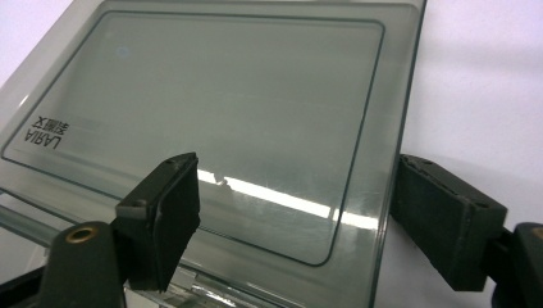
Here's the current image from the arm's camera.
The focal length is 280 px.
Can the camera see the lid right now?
yes
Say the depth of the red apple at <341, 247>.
not visible
